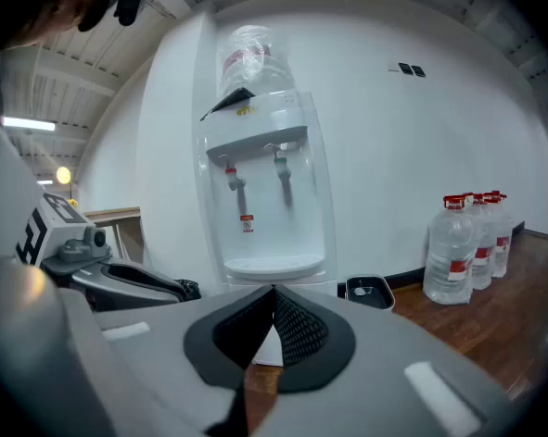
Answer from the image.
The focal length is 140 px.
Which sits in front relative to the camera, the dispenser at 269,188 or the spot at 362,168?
Closer: the dispenser at 269,188

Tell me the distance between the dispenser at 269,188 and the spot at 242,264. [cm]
Roughly 18.8 centimetres.

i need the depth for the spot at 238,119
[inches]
The depth is 10.7 inches.

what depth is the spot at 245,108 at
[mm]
Looks like 264 millimetres.

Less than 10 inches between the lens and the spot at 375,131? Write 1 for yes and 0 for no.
0

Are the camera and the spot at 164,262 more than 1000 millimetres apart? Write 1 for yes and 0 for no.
0

